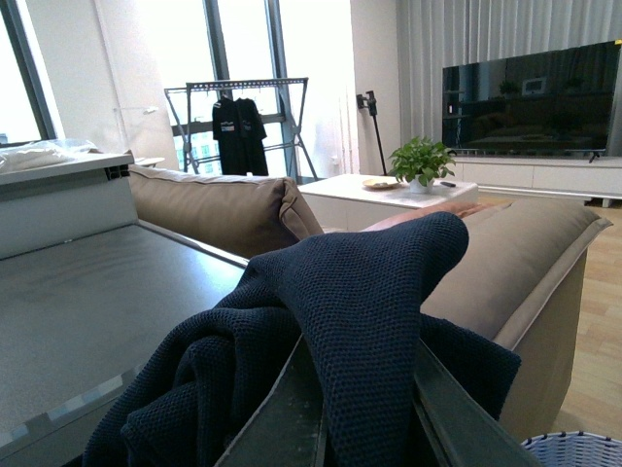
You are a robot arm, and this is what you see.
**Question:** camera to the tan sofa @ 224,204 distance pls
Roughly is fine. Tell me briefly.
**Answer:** The depth of the tan sofa @ 224,204 is 78 cm.

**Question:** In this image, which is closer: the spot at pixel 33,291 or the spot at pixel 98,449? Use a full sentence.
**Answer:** In this photo, of the spot at pixel 33,291 and the spot at pixel 98,449, the one closer to the camera is the spot at pixel 98,449.

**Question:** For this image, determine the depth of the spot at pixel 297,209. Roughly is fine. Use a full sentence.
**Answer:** From the viewpoint of this photo, the spot at pixel 297,209 is 72 cm away.

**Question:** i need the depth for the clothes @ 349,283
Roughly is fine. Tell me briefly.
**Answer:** The camera depth at the clothes @ 349,283 is 8 cm.

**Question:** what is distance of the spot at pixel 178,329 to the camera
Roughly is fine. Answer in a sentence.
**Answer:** The camera's distance to the spot at pixel 178,329 comes out to 9 cm.

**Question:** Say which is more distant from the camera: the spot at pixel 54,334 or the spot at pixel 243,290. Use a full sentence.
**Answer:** Given the spot at pixel 54,334 and the spot at pixel 243,290, the farther one from the lens is the spot at pixel 54,334.

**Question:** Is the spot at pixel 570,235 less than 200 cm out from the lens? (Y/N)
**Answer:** Y

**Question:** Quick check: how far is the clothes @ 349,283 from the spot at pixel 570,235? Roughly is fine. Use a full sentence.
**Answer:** A straight line from the clothes @ 349,283 to the spot at pixel 570,235 would be 99 cm long.

